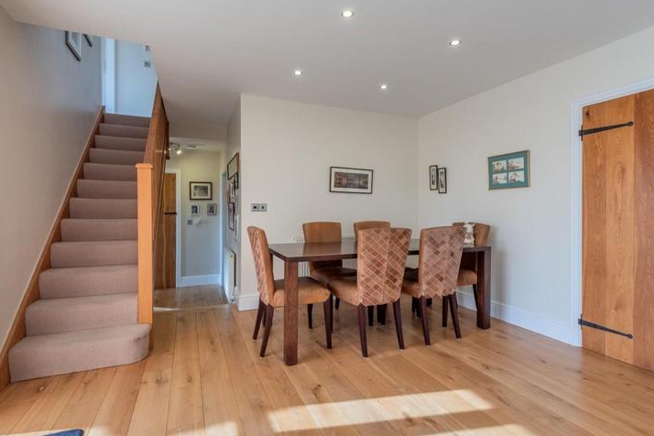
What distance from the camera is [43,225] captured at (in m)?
2.89

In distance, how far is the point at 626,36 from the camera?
8.30 ft

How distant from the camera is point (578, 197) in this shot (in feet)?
9.51

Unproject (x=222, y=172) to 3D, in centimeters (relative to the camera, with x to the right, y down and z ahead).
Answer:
(-189, -83, 612)

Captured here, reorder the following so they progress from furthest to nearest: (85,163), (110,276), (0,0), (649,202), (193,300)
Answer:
(193,300) > (85,163) > (110,276) > (649,202) > (0,0)

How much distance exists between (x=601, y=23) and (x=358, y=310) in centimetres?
270

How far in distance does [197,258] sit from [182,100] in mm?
3055

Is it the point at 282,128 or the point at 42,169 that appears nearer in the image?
the point at 42,169

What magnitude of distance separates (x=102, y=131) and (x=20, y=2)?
2.76 meters

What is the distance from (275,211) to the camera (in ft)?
13.5

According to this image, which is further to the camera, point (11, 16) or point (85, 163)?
point (85, 163)

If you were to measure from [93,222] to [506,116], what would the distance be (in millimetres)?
4280

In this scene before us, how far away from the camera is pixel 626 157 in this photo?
2.60m

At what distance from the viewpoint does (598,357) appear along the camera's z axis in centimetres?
272

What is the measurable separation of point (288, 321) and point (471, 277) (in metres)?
1.87

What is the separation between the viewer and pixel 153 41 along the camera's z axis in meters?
2.62

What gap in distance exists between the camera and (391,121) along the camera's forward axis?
15.5ft

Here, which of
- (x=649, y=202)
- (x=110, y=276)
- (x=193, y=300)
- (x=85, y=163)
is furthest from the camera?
(x=193, y=300)

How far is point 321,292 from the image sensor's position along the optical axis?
2825mm

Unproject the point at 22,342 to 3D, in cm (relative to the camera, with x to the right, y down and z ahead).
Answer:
(-211, 85, 239)

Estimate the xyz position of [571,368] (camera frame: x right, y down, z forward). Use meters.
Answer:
(1.76, 1.08, 2.52)

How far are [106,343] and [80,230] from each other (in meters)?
1.39

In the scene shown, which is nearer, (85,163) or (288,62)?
(288,62)
